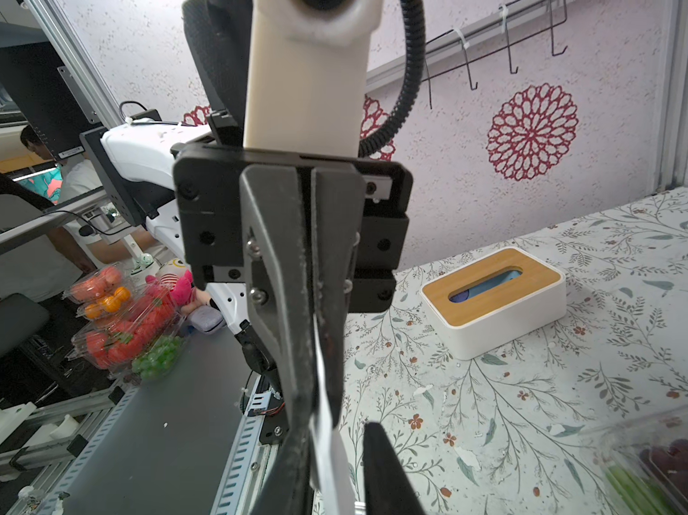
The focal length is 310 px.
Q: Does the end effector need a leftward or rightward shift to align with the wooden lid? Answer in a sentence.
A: Relative to the end effector, the wooden lid falls on the right.
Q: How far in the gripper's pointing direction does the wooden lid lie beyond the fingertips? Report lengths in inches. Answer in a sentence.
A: The fingertips would come level with the wooden lid after a forward move of 12.8 in.
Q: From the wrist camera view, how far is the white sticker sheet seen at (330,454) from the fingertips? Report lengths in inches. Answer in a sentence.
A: The white sticker sheet lies roughly 0.7 in from the fingertips.
